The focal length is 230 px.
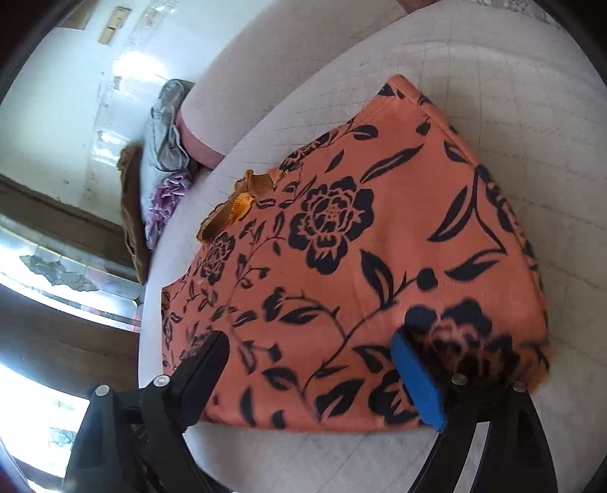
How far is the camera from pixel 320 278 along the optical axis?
15.6 centimetres

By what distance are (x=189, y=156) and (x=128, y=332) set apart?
0.944 metres

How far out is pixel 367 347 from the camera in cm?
11.9

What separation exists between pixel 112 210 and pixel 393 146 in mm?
1479

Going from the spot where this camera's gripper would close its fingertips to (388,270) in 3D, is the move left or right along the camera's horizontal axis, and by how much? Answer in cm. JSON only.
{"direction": "right", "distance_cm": 4.3}

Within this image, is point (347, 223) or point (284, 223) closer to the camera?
point (347, 223)

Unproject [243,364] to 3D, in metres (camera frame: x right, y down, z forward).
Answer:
(-0.051, 0.079, 0.170)

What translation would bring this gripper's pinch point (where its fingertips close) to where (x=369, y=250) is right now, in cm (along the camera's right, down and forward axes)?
(3.5, -4.5, 0.5)

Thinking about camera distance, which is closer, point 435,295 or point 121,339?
point 435,295

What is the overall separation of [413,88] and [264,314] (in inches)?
8.83

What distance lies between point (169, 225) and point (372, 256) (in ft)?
2.520

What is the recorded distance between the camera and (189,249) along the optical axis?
1.572 feet

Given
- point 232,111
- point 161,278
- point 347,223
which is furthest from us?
point 161,278

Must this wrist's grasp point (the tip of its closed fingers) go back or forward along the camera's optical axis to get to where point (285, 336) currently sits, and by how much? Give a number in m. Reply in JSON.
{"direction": "forward", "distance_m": 0.027}

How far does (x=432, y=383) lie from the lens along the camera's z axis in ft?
0.225

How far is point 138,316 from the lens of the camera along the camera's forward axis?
100.3cm

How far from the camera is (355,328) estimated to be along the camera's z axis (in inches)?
5.01

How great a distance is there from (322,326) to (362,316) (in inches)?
1.10

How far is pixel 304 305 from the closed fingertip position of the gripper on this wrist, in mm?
30

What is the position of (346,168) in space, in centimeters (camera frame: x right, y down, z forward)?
(3.1, -7.8, 17.5)

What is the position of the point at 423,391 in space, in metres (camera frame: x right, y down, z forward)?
(0.045, 0.049, 0.072)

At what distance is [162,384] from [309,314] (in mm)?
102

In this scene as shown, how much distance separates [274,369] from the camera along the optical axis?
0.493 ft

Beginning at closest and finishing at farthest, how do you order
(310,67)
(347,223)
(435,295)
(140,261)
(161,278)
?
(435,295), (347,223), (310,67), (161,278), (140,261)

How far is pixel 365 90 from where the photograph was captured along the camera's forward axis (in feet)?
0.746

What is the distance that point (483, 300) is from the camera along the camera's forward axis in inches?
3.17
